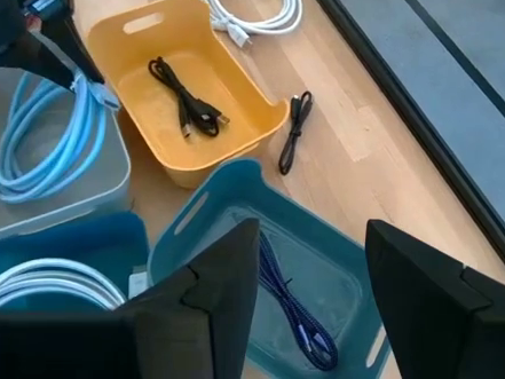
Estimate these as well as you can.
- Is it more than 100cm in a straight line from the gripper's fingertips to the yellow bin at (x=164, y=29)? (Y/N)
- N
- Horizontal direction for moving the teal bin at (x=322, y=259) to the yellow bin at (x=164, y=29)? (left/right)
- Left
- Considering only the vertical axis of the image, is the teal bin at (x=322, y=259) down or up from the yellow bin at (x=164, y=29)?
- Down
